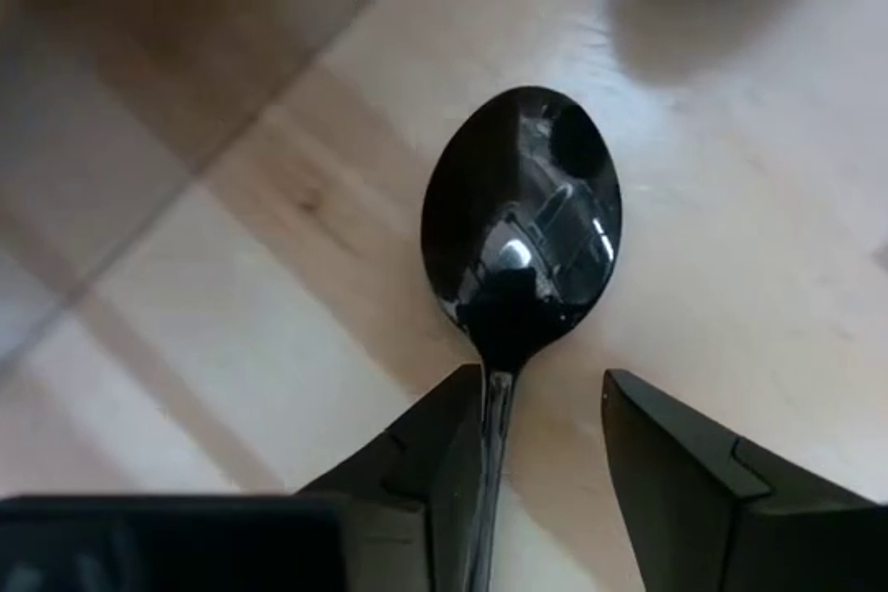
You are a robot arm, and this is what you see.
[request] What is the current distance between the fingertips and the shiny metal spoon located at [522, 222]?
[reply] around 1.4 inches
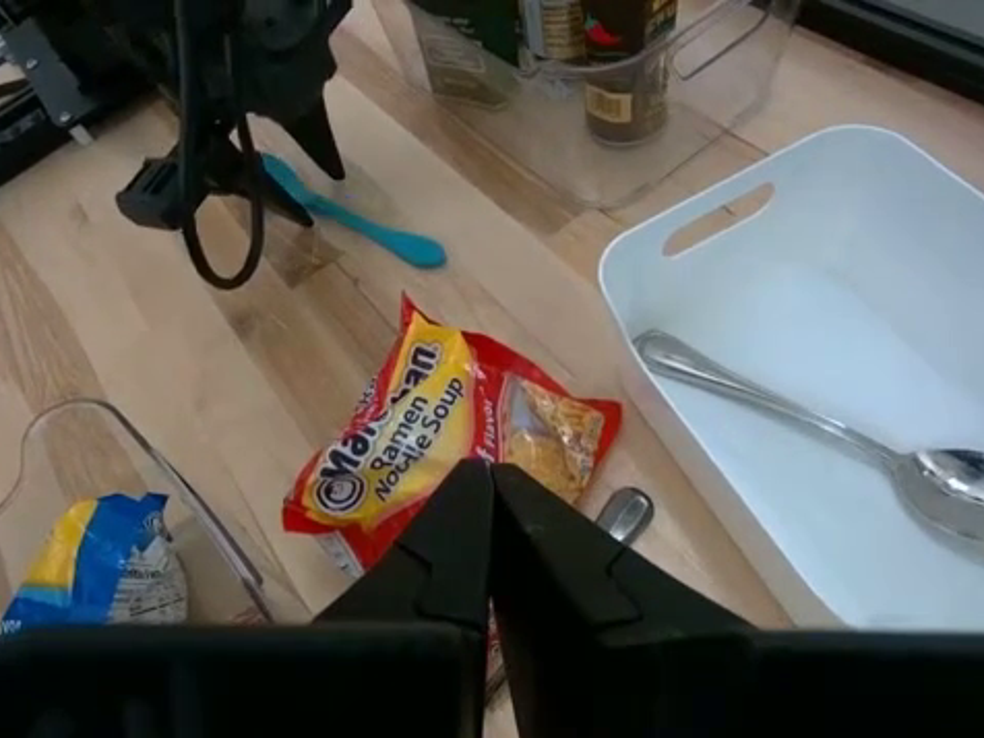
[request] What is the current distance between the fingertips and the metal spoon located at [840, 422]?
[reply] around 10.2 inches
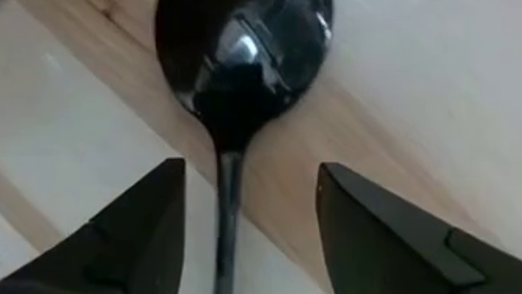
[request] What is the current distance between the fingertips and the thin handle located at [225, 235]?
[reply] around 0.7 inches
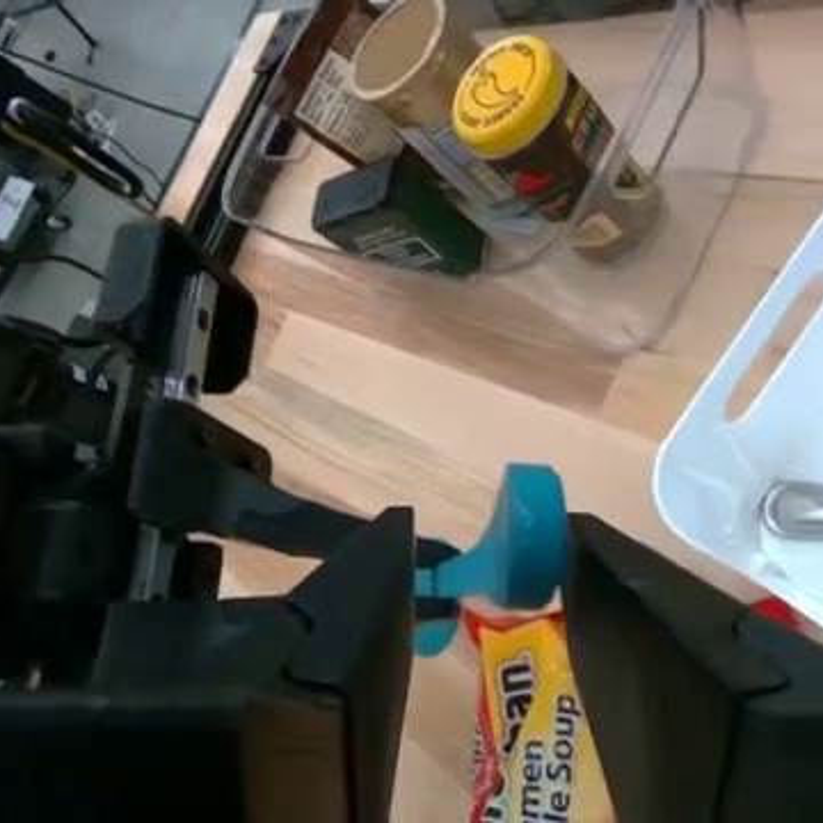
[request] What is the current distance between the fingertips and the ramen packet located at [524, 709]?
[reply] around 6.8 inches
